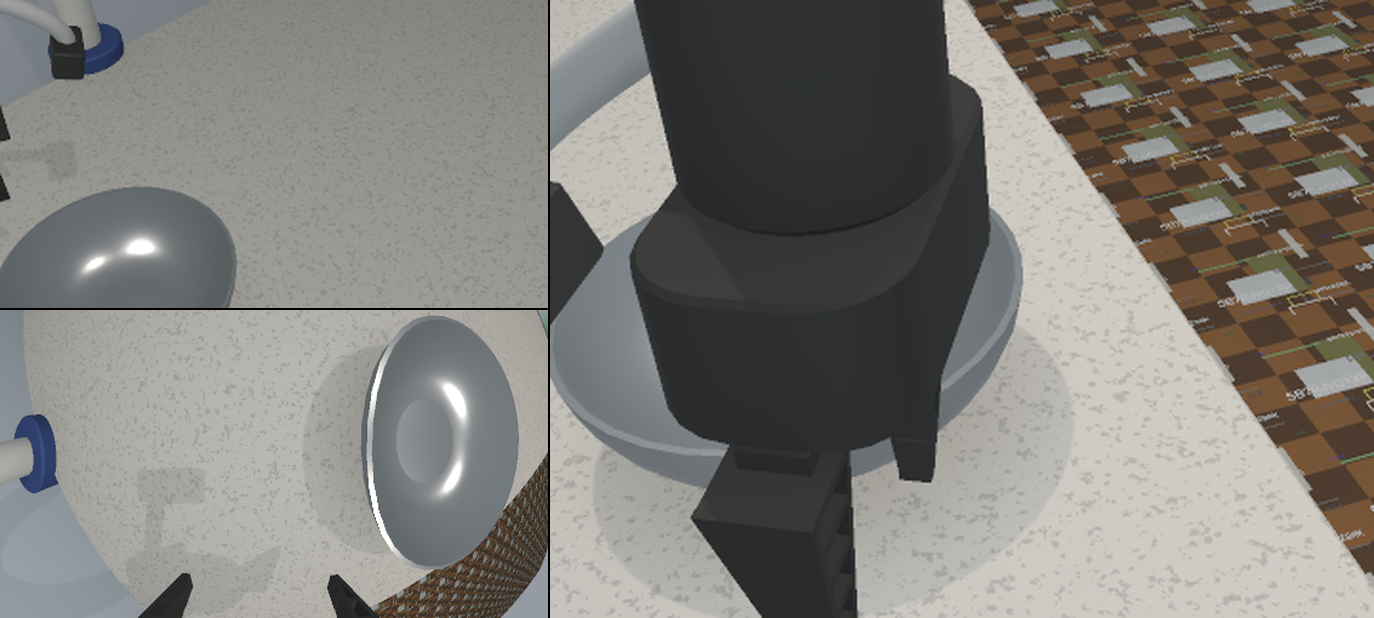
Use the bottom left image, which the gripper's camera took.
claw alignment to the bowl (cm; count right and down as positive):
(+15.5, -7.5)
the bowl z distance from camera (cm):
13.6
